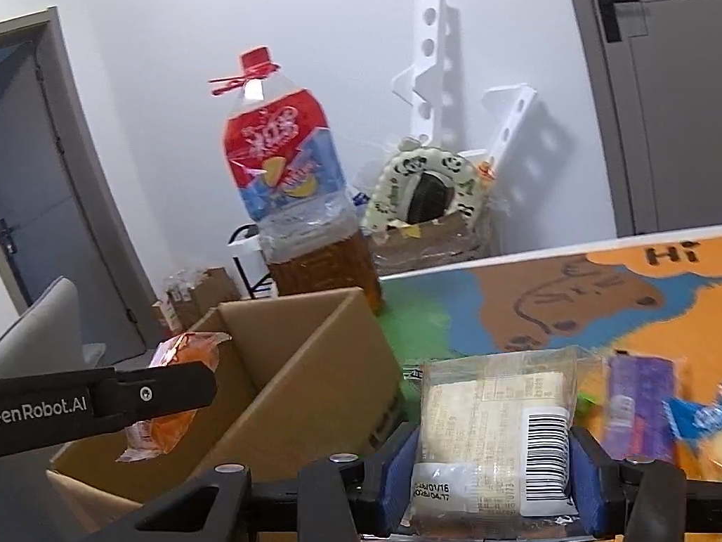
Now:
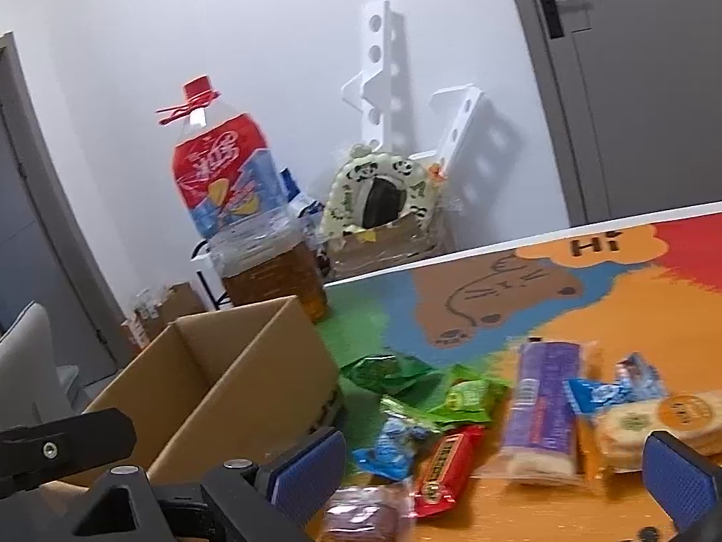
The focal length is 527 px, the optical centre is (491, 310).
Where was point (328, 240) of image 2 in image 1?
[371, 234]
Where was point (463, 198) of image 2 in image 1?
[511, 199]
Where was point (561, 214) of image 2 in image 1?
[609, 222]
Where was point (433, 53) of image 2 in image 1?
[487, 51]
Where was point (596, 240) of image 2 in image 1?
[673, 250]
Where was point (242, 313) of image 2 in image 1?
[300, 302]
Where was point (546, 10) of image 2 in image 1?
[604, 13]
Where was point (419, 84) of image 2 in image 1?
[471, 81]
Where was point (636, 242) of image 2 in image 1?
[715, 255]
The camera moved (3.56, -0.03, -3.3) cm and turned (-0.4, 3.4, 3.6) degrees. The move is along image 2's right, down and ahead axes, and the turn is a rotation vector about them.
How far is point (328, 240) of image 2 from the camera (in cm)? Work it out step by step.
Match in image 1: (371, 234)
Lens distortion: small
Corrected for the turn = (371, 234) rotated by (0.4, -3.4, -3.6) degrees = (333, 238)
Disparity in x = 333 − 328 = 5 px, too small to triangulate
Depth ≈ 175.7 cm
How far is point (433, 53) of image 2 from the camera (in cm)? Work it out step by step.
Match in image 1: (487, 51)
Lens distortion: too large to triangulate
Depth ≈ 171.6 cm
